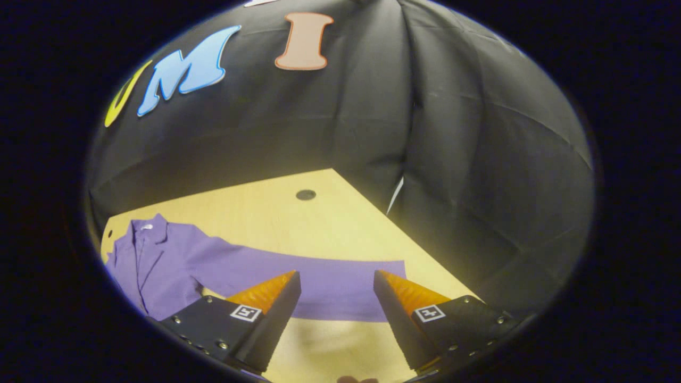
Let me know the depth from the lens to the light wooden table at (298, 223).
roughly 0.334 m
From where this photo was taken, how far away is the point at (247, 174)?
roughly 0.499 m
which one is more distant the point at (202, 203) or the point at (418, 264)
the point at (202, 203)
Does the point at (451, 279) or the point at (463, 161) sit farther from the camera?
the point at (463, 161)
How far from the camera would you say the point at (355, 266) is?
roughly 0.243 m
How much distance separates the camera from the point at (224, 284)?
roughly 0.186 m
